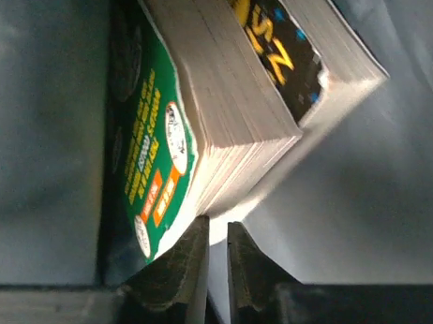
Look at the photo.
What's the camera's distance to the green-covered book at x=147, y=146? Measure in cm. Return JSON.
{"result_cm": 14.6}

Ranking the point at x=339, y=287 and the point at x=273, y=160 by distance from the camera, which comes out farther? Return JSON.
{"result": "point at x=273, y=160"}

From this vantage point, how far off is the point at x=217, y=226? Measure in cm. Return JSON.
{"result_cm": 16.6}

